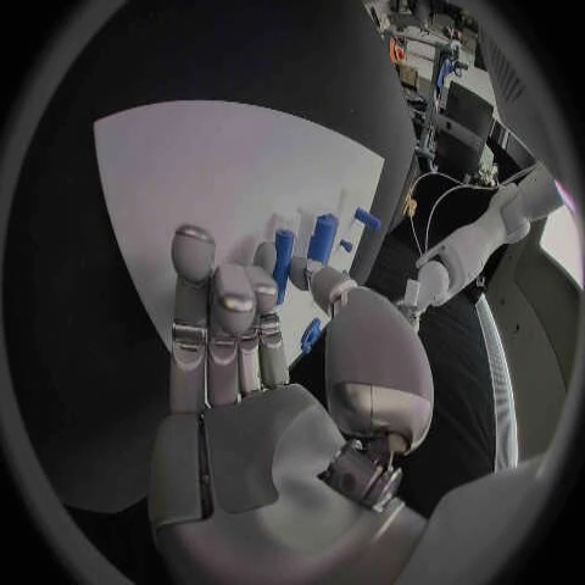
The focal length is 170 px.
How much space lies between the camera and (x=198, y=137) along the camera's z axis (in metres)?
0.066

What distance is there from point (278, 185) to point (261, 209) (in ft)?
0.070

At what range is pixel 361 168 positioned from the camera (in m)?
0.199

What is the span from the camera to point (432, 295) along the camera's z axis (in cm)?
30.7

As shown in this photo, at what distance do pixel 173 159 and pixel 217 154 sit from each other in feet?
0.085

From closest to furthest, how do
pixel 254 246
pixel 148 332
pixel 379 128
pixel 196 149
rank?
pixel 196 149 < pixel 148 332 < pixel 254 246 < pixel 379 128

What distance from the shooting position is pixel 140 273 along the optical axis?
7.4 cm

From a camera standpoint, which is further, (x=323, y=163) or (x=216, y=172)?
(x=323, y=163)

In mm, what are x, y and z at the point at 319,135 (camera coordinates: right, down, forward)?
(30, -116, 124)

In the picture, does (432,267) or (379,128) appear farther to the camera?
(432,267)

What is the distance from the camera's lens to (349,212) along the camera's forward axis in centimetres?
22.9

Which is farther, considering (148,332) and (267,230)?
(267,230)

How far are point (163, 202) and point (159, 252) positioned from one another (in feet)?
0.079

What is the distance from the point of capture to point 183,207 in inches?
3.11

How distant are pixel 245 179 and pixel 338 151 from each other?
4.58 inches

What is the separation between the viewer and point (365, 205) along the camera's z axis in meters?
0.266

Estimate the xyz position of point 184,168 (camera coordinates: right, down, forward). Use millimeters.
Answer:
(-56, -54, 69)

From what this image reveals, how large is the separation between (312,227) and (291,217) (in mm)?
39

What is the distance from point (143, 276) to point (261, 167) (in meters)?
0.097

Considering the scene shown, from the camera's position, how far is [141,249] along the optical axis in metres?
0.070

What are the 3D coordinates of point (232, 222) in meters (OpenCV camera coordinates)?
(-0.039, -0.040, 0.109)

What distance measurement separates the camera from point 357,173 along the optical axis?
19.8 cm

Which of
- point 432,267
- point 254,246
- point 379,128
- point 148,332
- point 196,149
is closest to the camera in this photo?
point 196,149
